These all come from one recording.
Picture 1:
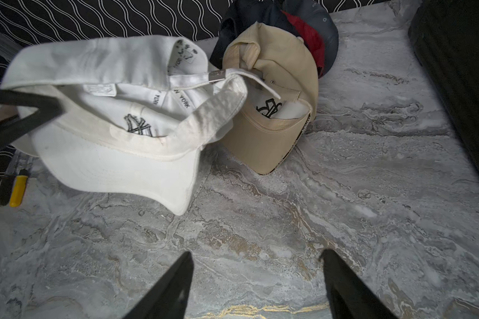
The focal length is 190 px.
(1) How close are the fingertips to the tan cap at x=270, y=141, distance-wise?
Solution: 0.261 meters
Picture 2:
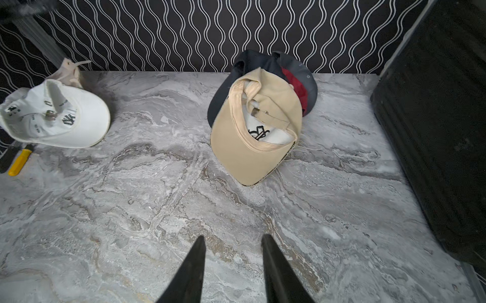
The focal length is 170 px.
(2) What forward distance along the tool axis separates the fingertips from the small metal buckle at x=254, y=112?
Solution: 0.321 meters
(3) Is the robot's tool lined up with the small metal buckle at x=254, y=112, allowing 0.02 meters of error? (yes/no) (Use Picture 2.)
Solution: No
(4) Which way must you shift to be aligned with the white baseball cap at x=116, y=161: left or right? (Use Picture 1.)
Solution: Left
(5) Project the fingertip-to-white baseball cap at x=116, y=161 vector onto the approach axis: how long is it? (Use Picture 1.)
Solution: 0.154 meters
